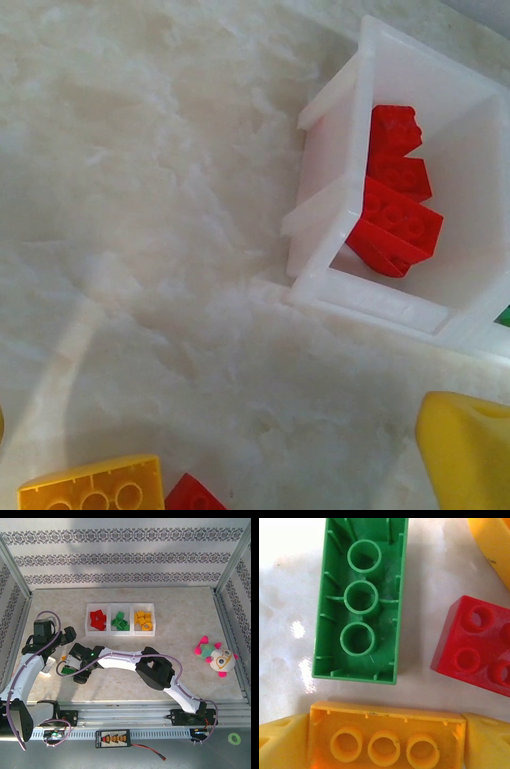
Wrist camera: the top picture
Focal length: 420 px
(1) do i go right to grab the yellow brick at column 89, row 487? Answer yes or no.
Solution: no
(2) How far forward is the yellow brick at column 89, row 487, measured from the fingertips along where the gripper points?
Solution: 6 centimetres
